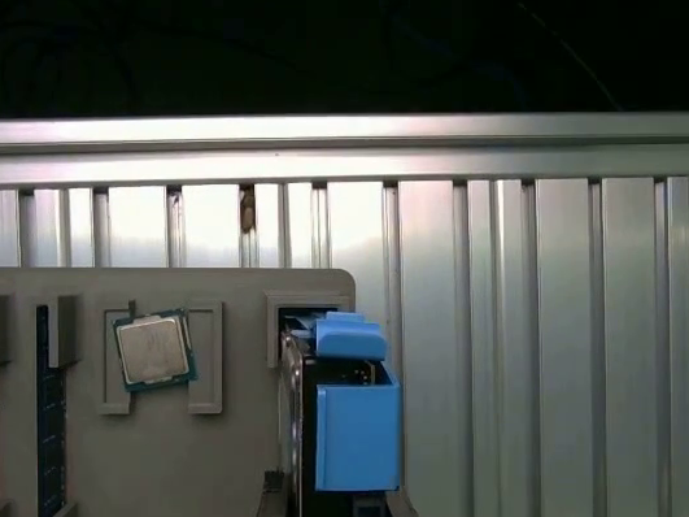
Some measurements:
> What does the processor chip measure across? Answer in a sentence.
Side to side, the width of the processor chip is about 3.6 centimetres.
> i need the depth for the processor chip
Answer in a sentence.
From where the picture was taken, the processor chip is about 26.1 centimetres away.
